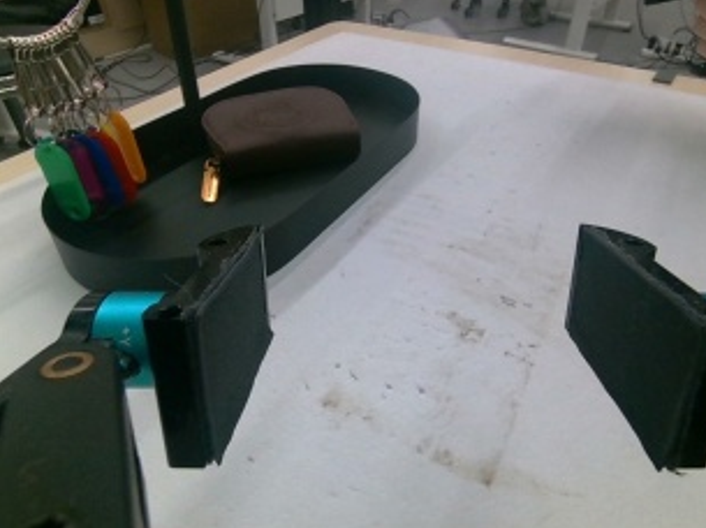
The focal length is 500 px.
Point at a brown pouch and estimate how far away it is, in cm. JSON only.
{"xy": [281, 130], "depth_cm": 35.3}
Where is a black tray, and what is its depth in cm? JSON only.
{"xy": [107, 260], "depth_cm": 23.9}
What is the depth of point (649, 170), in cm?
37.5
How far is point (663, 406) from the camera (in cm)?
7.7
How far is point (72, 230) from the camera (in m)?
0.293
